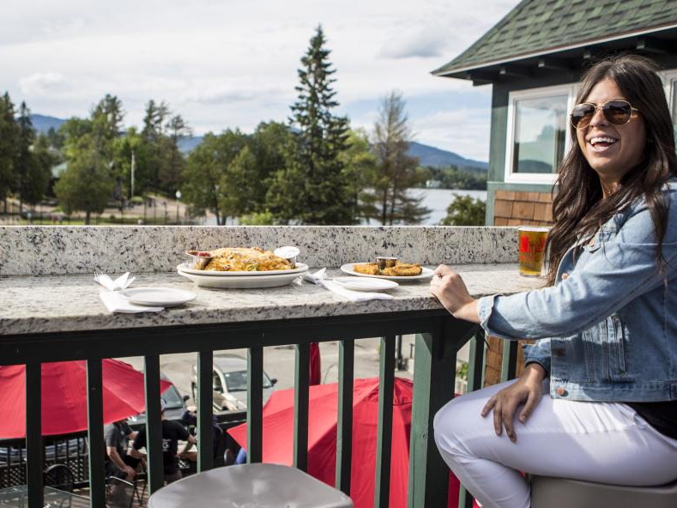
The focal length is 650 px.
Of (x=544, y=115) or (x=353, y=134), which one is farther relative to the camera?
(x=353, y=134)

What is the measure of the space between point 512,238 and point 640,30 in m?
6.82

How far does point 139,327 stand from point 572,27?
381 inches

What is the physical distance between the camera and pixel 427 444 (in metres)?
2.09

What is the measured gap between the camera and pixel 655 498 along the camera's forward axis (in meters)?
1.40

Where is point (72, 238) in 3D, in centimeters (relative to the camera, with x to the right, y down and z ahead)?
(-85, -5, 207)

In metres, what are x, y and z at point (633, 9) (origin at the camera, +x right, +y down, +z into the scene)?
(4.00, -3.31, 8.97)

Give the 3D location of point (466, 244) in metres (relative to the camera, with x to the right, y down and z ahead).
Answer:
(0.52, -0.04, 2.69)

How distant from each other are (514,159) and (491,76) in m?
1.48

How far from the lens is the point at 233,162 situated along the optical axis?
3030 inches

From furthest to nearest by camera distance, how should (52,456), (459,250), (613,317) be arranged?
(52,456), (459,250), (613,317)

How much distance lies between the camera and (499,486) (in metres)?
1.51

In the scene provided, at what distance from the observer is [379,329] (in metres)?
1.88

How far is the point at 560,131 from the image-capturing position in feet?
32.6

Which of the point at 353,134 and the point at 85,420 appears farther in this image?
the point at 353,134

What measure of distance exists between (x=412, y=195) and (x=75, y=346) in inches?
2565

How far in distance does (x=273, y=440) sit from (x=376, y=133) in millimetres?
58276

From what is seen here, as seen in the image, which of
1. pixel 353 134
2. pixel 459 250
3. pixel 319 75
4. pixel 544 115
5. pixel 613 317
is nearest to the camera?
pixel 613 317

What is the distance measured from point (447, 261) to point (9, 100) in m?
83.3

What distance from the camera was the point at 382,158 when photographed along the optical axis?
62.3m

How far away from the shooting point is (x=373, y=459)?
14.3 feet

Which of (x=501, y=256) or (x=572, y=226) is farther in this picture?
(x=501, y=256)

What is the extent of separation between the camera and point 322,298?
171 cm
